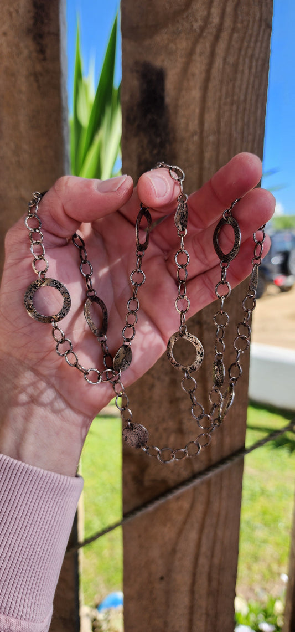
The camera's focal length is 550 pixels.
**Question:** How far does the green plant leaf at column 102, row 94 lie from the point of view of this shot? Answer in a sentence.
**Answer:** The camera is 97.3 cm from the green plant leaf at column 102, row 94.

